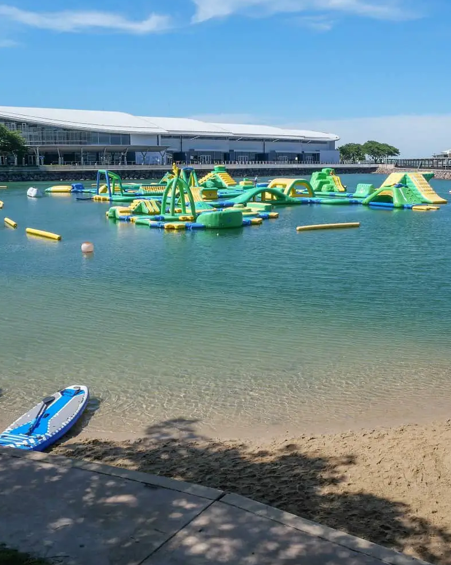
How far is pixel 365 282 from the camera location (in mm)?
15310

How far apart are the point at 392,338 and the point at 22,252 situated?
15099mm

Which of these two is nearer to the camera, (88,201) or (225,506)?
(225,506)

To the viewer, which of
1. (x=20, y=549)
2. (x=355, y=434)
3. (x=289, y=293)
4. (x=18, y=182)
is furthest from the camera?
(x=18, y=182)

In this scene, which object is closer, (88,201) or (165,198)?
(165,198)

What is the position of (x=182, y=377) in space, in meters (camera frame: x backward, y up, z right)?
(-8.64, -1.39, -0.62)

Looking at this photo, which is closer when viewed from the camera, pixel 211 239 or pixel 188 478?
pixel 188 478

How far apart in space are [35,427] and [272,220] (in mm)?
25428

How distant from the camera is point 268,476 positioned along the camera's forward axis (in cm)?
551

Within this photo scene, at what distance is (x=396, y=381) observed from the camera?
8.32 metres

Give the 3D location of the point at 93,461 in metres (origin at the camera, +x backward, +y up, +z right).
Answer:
(-6.06, -1.83, -1.35)

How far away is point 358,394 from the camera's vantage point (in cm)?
791

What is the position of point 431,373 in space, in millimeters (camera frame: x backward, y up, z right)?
(-8598, -1313, 2984)

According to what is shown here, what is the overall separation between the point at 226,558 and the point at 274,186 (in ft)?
151

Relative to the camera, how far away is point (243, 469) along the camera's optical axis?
18.7ft

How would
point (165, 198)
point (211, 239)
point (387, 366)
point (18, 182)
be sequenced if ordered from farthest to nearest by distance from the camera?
point (18, 182) → point (165, 198) → point (211, 239) → point (387, 366)

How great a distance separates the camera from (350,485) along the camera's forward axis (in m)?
5.26

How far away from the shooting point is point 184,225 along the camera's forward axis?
26.7 meters

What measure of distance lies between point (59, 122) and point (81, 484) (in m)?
80.2

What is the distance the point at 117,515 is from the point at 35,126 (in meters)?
82.0

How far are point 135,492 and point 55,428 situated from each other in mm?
2713

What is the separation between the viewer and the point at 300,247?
2196cm

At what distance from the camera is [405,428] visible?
264 inches
